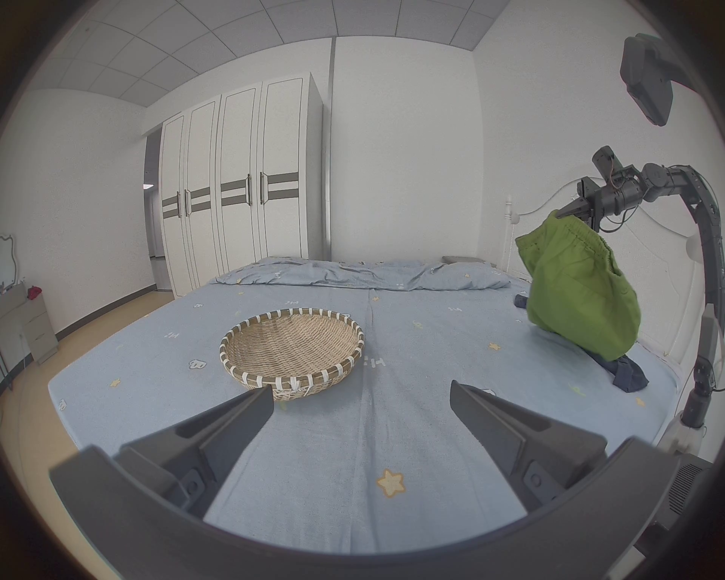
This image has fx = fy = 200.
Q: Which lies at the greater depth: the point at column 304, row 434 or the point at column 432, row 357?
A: Looks like the point at column 432, row 357.
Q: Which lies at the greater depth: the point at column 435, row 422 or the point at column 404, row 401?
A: Looks like the point at column 404, row 401.
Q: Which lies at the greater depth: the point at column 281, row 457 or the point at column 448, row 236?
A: Looks like the point at column 448, row 236.
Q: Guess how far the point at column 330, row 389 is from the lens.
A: Around 333 mm.
